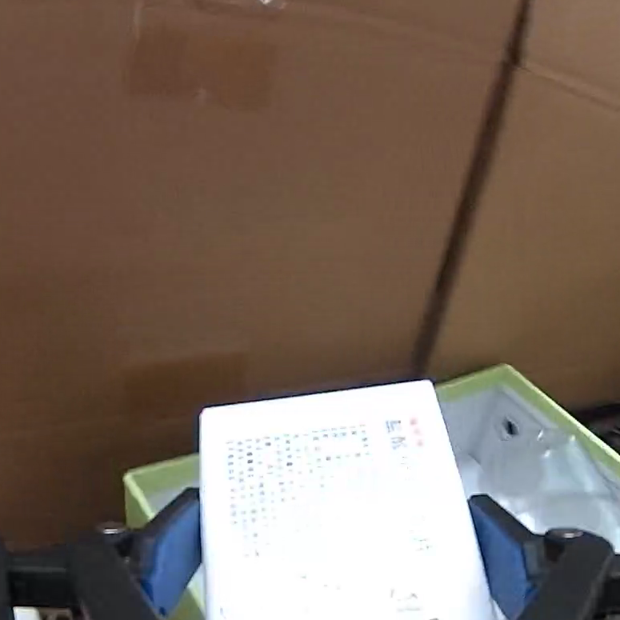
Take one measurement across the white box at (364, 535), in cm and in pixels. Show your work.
True size: about 6.3 cm
Endpoints: (202, 543), (474, 530)
Apparent size = sqrt((474 - 202)^2 + (543 - 530)^2) = 272 px
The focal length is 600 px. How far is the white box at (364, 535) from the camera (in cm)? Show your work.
Depth = focal length * true size / apparent size = 600 * 6.3 / 272 = 13.9 cm
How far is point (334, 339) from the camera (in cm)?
35.3
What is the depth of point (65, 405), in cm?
28.2
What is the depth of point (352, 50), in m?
0.25
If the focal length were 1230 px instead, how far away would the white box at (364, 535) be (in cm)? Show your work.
Depth = focal length * true size / apparent size = 1230 * 6.3 / 272 = 28.5 cm
